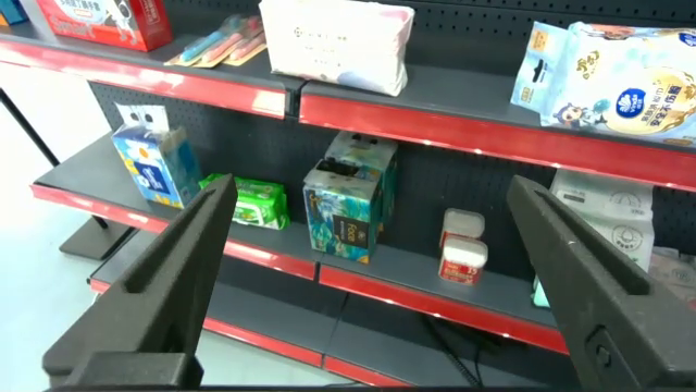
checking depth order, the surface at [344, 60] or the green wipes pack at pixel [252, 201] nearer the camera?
the surface at [344, 60]
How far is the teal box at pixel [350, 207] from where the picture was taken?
64.9 cm
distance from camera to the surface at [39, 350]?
102.9 cm
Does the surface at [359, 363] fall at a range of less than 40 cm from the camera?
no
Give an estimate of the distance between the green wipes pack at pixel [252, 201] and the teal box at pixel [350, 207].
22.9 cm
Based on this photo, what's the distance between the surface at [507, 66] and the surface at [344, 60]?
26.8 cm
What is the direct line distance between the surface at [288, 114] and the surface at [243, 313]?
68.4 cm
